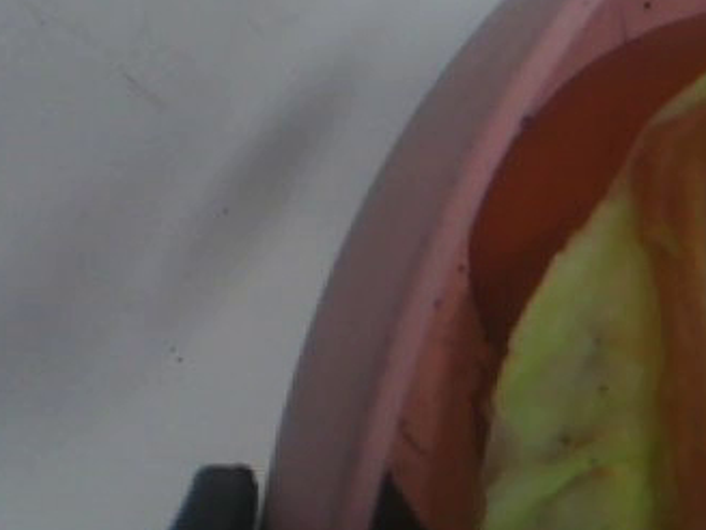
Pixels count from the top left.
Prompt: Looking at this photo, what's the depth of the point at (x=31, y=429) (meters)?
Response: Approx. 0.24 m.

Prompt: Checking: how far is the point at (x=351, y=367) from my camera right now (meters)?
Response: Approx. 0.10 m.

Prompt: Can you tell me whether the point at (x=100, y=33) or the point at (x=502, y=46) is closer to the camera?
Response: The point at (x=502, y=46).

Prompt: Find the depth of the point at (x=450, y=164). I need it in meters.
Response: Approx. 0.10 m.

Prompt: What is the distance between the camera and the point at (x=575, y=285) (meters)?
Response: Approx. 0.13 m.

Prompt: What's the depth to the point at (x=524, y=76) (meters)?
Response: Approx. 0.10 m.

